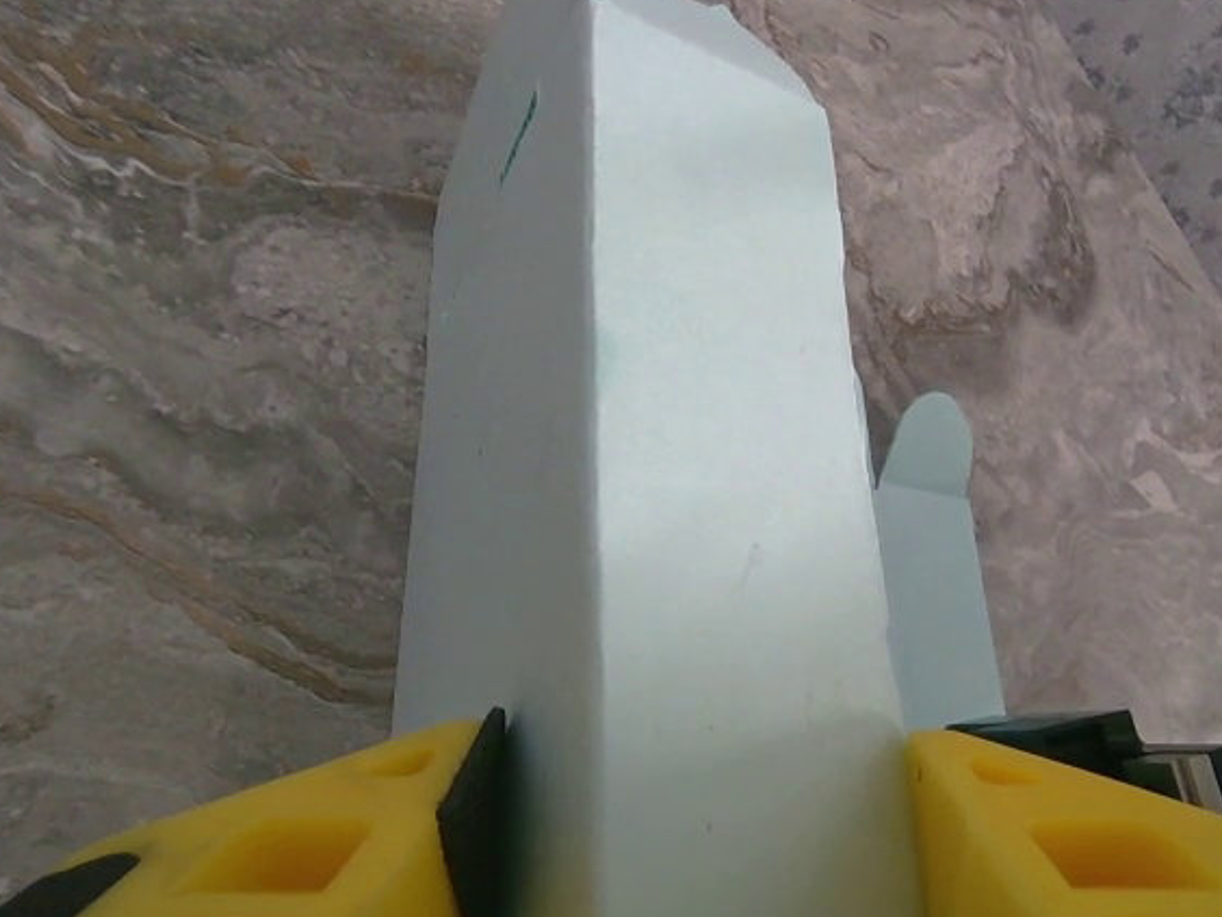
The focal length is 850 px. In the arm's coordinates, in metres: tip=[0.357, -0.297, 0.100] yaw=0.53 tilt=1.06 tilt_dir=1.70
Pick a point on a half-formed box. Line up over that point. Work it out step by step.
Half-formed box: pixel (635, 478)
Going straight down, the gripper lands at: (700, 776)
Gap right in the picture: about -0.019 m
Gap up in the picture: about 0.024 m
Picture right, in the arm's axes = (cos(yaw), sin(yaw)) = (cos(0.53), sin(0.53)) = (0.863, 0.506)
Picture up, in the arm's axes = (-sin(yaw), cos(yaw)) = (-0.506, 0.863)
Move = gap right * picture right + gap up * picture up = -0.019 * (0.863, 0.506) + 0.024 * (-0.506, 0.863) = (-0.029, 0.011) m
Goal = tip + move = (0.357, -0.297) + (-0.029, 0.011) = (0.328, -0.286) m
Distance to move = sqrt((-0.029)^2 + 0.011^2) = 0.031 m
Lined up before moving (within 0.02 m)? 0.031 >= 0.02, so no
